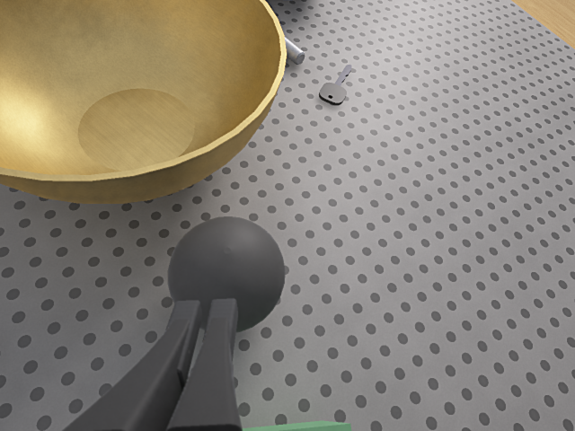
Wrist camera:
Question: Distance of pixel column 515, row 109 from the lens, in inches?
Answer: 12.6 inches

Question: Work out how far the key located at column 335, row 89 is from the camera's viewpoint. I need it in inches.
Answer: 11.6 inches

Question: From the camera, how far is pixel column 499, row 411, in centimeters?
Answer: 19.1 centimeters

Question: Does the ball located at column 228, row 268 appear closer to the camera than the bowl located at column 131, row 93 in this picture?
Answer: yes

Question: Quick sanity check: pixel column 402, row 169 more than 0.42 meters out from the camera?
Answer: no

